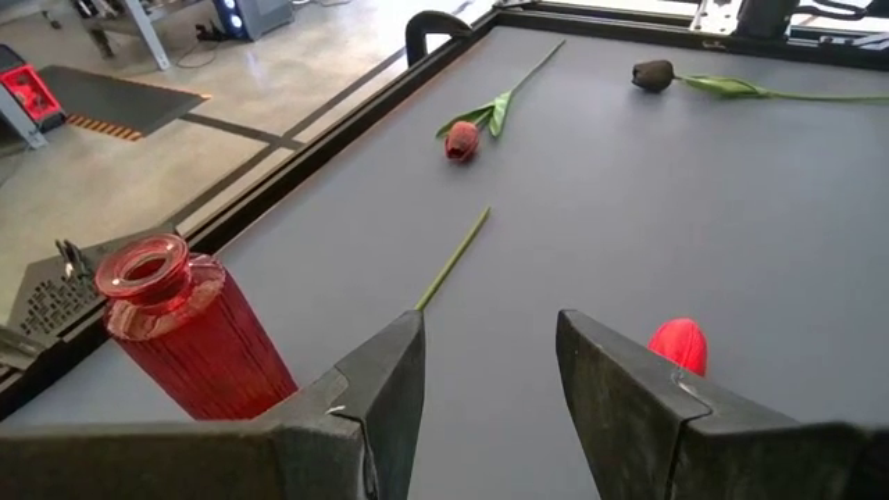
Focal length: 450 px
the red vase @ (182, 327) offset from gripper (L/R) (m; use signs: + is left): 0.125
fingertip plane to the red vase @ (182, 327) (m): 0.073
